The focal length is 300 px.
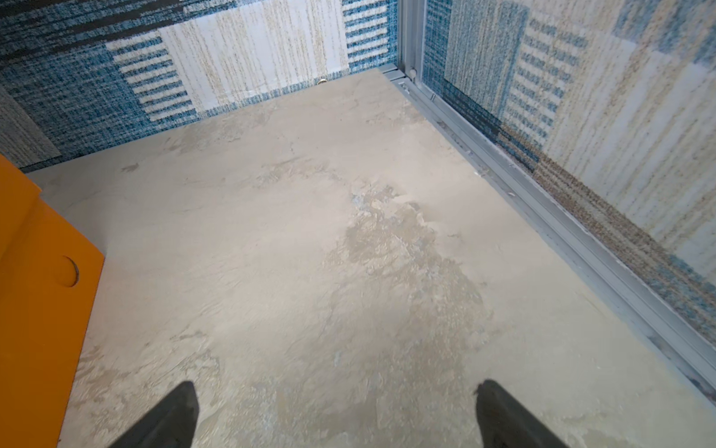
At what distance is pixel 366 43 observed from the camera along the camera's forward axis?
487mm

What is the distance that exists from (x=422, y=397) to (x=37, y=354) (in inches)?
10.05

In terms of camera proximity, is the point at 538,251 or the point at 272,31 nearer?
the point at 538,251

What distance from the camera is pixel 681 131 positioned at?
219mm

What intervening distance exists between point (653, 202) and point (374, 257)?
0.709 feet

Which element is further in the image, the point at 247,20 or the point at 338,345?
the point at 247,20

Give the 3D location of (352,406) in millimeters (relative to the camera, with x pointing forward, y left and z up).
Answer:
(182, 4, -105)

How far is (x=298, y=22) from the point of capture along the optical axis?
43.7 centimetres

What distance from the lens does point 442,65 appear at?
0.46 metres

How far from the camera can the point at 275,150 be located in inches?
14.26

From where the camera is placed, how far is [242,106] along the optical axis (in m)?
0.48

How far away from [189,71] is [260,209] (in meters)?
0.28

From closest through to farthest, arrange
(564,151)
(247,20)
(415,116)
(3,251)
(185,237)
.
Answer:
(3,251), (185,237), (564,151), (415,116), (247,20)

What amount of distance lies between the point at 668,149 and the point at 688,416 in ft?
0.53

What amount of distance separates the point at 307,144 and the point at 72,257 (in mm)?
250

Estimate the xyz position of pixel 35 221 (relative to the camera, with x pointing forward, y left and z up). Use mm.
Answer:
(212, 247, 1)

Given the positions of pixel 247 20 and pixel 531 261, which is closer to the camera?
pixel 531 261

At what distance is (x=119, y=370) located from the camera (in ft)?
0.68

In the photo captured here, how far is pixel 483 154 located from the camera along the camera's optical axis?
35.0 cm

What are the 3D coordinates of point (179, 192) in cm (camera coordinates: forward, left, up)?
(33.0, 20.5, 3.3)

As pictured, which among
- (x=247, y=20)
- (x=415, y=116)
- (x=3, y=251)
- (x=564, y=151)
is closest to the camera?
(x=3, y=251)

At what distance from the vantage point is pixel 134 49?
39.1cm

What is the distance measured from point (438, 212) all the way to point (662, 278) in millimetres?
179
